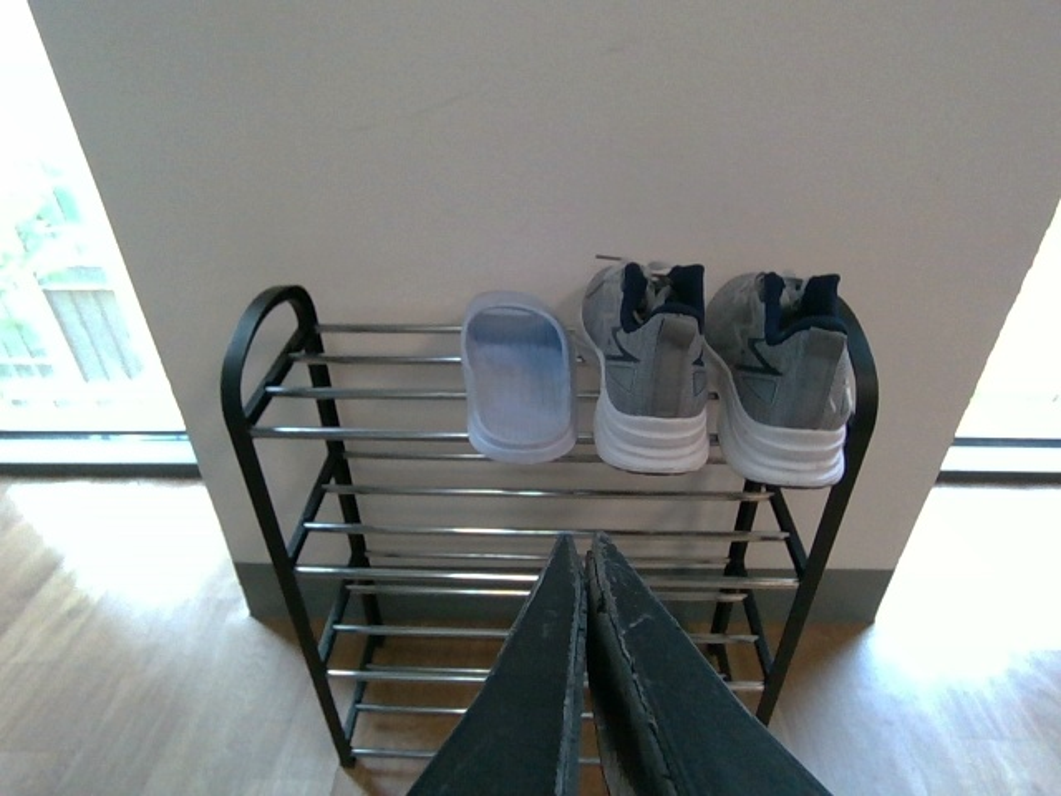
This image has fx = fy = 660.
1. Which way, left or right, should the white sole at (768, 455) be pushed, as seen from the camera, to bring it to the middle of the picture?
left
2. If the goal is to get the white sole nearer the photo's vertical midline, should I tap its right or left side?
right
